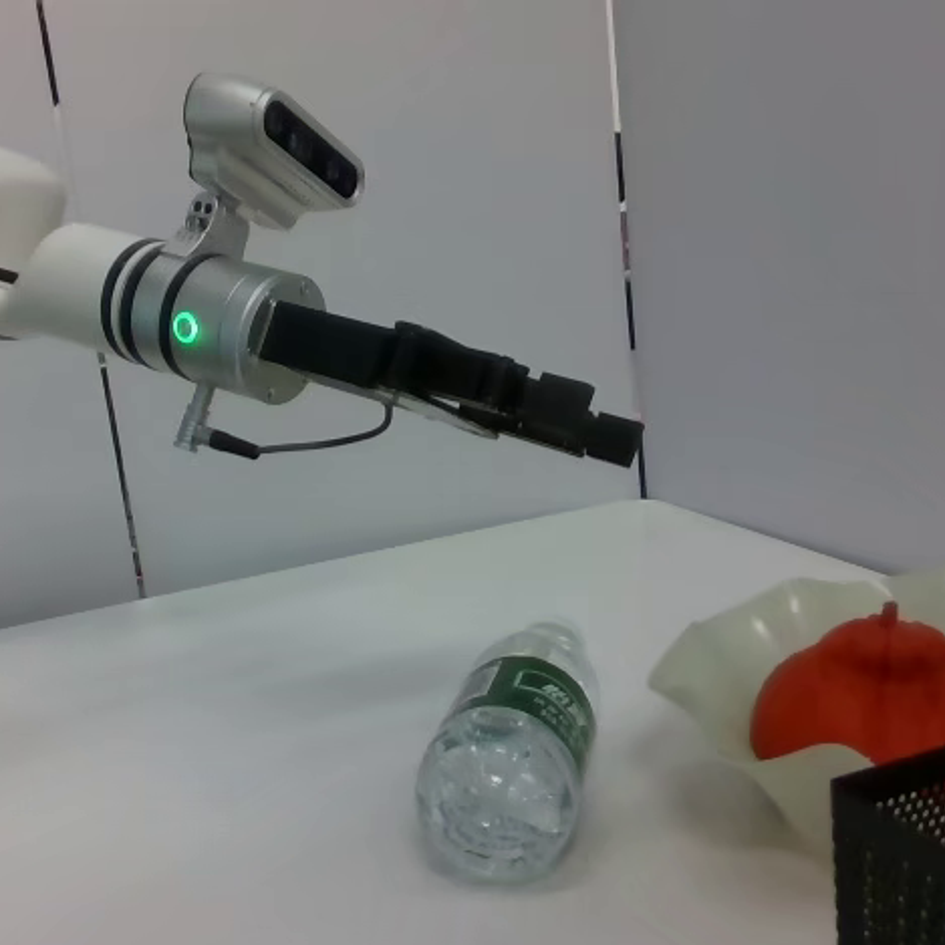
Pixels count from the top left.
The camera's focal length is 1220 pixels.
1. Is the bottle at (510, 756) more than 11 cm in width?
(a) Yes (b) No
b
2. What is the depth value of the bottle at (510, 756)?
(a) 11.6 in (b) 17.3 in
b
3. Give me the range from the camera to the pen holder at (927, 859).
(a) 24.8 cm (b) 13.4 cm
a
